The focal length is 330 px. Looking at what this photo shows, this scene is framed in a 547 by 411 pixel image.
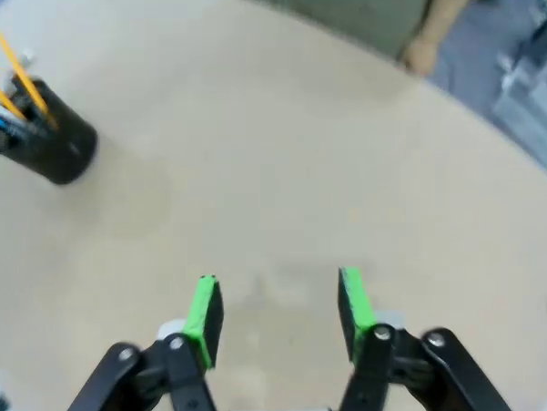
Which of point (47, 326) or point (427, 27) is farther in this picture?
point (427, 27)

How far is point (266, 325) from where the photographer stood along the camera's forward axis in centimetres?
26.9

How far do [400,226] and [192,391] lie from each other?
0.25 meters

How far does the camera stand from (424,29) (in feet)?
1.41

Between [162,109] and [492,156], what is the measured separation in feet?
1.18

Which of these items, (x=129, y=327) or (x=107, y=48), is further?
(x=107, y=48)

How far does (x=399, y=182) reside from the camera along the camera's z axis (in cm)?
29.5

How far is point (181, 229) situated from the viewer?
0.965 ft

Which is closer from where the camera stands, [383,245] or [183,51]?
[383,245]

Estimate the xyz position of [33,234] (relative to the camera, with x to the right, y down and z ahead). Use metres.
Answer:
(-0.269, 0.031, 0.300)

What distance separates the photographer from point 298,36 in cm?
34.7

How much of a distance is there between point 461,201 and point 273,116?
0.672ft

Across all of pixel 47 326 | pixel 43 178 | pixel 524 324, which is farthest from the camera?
pixel 43 178

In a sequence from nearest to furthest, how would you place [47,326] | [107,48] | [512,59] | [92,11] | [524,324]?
[524,324], [47,326], [107,48], [92,11], [512,59]

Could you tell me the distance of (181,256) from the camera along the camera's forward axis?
28.8 centimetres

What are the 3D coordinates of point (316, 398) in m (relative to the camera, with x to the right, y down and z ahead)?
(0.037, 0.166, 0.250)

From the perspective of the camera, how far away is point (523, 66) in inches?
51.13

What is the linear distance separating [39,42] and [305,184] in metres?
0.47

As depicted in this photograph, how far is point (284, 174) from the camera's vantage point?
30.3cm

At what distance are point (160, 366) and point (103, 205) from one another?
0.841ft

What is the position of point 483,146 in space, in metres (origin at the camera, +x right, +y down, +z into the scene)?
(0.226, -0.065, 0.302)

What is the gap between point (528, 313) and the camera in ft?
0.83

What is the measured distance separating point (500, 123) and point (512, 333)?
1.35 m
